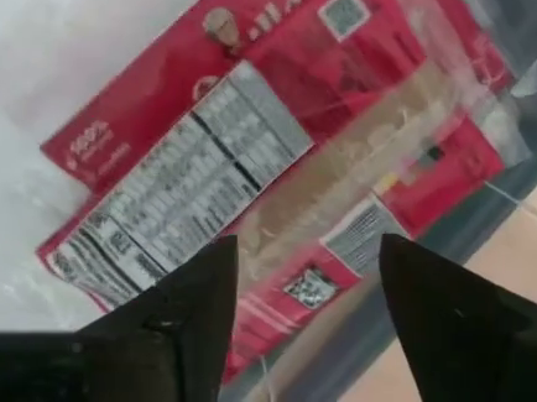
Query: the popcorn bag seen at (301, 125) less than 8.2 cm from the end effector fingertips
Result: yes
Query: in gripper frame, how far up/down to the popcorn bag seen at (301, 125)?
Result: 2.7 cm up
